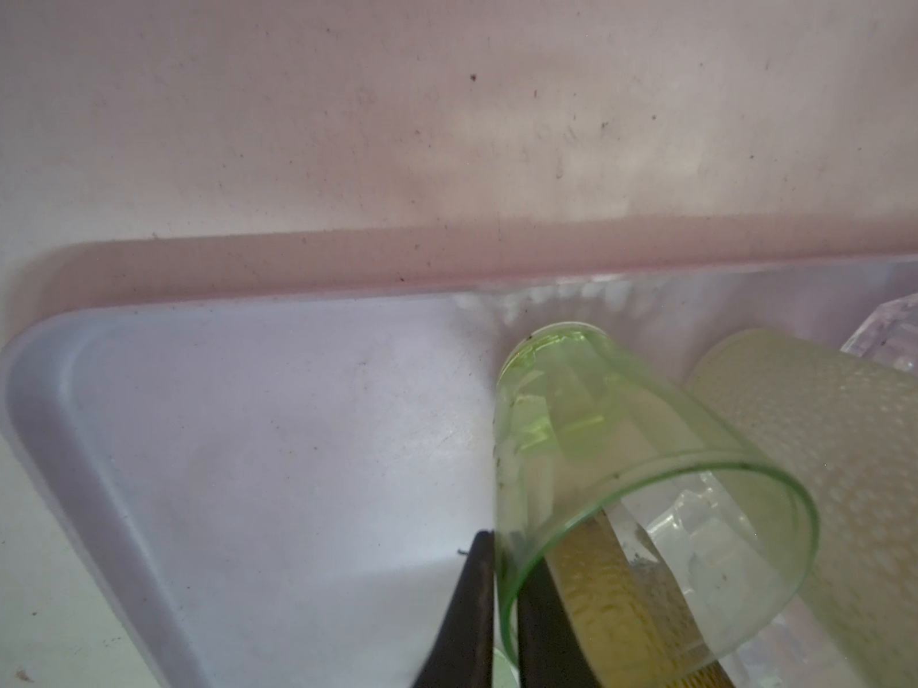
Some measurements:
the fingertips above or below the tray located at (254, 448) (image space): below
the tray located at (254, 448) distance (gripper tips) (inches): 3.9
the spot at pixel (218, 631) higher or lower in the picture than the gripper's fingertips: lower
